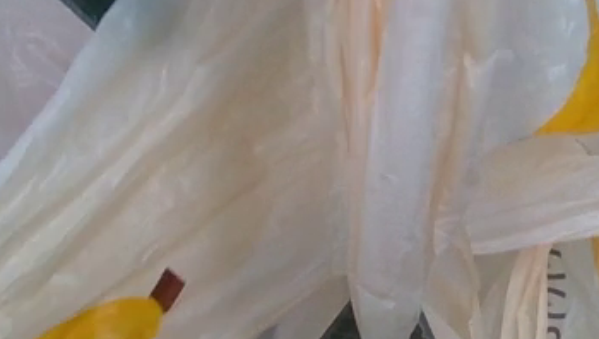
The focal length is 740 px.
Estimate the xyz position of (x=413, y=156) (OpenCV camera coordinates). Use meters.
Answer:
(0.013, -0.001, 0.084)

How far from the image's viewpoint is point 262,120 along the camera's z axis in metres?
0.136

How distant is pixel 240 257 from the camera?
137mm

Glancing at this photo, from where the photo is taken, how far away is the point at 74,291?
0.125 meters

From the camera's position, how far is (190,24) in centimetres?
12.6

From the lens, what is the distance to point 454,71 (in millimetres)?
83

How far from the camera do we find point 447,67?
0.082 metres

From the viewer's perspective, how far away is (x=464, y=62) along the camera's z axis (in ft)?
0.278

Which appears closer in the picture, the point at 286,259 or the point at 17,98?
the point at 286,259

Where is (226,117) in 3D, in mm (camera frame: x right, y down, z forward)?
(-12, -9, 132)

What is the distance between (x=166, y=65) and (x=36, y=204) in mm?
29

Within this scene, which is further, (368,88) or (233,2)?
(233,2)

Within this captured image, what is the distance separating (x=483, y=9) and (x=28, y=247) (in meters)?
0.077

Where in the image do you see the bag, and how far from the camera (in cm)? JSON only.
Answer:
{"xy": [392, 118], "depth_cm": 8.3}

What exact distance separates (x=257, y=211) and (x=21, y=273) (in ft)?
0.130

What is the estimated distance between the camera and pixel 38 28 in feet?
1.071
